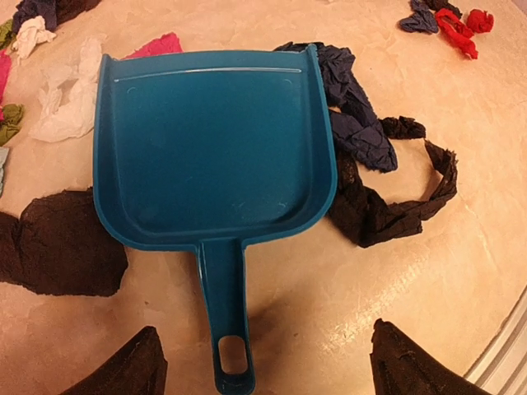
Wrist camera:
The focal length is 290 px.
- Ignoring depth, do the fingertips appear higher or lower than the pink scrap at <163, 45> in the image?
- The fingertips are lower in the image.
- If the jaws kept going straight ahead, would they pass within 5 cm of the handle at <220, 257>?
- Yes.
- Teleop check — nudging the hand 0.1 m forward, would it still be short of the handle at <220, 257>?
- No.
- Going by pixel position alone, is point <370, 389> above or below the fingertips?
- In the 2D image, point <370, 389> is below the fingertips.
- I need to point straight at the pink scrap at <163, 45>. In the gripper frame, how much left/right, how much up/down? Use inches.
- The gripper should go 3 in left and 4 in up.
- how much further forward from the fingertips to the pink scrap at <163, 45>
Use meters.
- Roughly 0.13 m.
